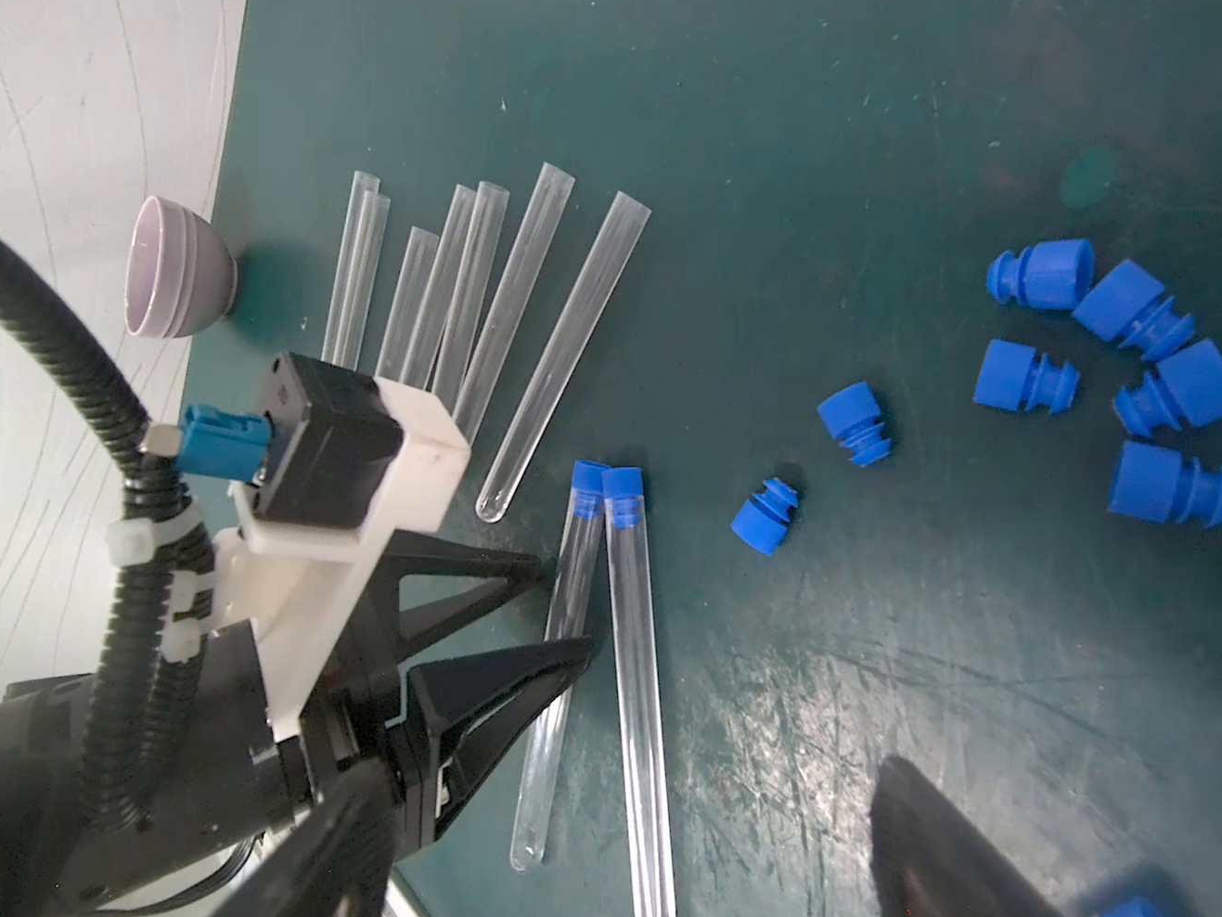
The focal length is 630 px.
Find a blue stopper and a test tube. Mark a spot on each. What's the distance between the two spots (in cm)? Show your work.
Blue stopper: pixel (1041, 277), depth ≈ 15.5 cm
Test tube: pixel (627, 215), depth ≈ 26.5 cm
Difference across the image ≈ 11.3 cm
Depth difference = 26.5 - 15.5 = 11.0 cm
Total distance = √(difference across the image² + depth difference²) = √(11.3² + 11.0²) = 15.8 cm
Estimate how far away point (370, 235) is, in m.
0.416
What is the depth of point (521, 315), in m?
0.305
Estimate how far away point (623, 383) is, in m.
0.260
